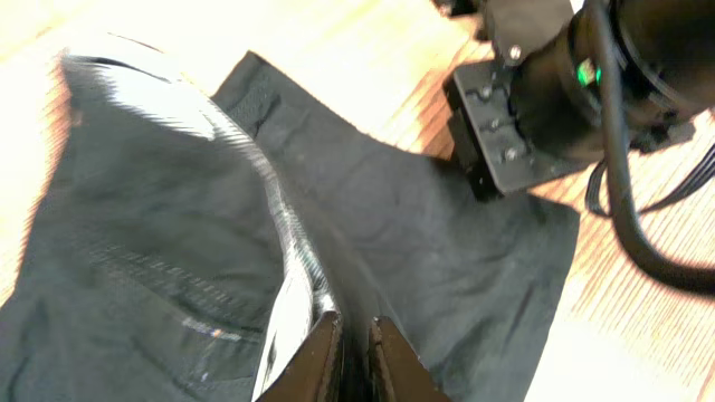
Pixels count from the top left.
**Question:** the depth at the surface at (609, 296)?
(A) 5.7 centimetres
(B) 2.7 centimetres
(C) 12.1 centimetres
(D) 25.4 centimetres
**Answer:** (D)

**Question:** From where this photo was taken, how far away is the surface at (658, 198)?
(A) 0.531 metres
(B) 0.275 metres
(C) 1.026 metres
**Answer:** (B)

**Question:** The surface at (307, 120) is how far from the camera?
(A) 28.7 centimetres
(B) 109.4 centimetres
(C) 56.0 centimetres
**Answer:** (A)

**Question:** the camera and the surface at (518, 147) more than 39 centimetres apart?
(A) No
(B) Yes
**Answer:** (A)

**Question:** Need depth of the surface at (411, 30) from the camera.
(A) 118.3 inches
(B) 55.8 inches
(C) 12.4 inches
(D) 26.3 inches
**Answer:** (C)

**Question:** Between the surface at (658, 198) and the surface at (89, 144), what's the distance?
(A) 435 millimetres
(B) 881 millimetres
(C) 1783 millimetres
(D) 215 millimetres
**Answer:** (A)

